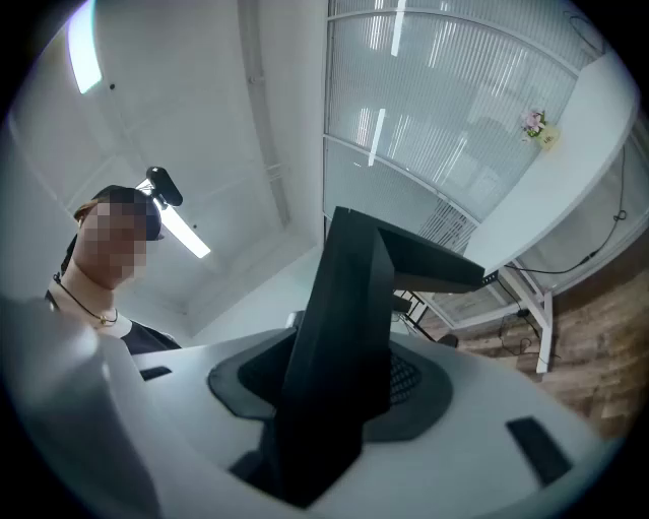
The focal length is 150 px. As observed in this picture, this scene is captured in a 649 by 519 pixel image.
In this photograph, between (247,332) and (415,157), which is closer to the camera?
(415,157)

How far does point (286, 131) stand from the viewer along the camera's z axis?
158.7cm

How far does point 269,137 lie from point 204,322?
344.4cm

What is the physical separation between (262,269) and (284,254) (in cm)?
52.9

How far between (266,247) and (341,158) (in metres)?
2.341

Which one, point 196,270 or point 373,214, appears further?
point 196,270

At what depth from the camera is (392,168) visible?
99.9 centimetres

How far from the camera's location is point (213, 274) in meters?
2.656

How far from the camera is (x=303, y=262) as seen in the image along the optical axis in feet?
9.165

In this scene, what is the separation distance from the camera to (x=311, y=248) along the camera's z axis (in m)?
2.987

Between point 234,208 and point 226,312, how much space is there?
1.813m

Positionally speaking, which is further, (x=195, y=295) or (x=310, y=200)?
(x=195, y=295)

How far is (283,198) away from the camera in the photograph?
9.283 ft

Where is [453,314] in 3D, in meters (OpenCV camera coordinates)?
(1.427, 0.621, 1.350)

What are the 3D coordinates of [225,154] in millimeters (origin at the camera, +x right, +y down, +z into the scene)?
(-1292, -1351, 1568)

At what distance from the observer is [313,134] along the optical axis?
1334 millimetres

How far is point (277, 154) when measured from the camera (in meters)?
2.094
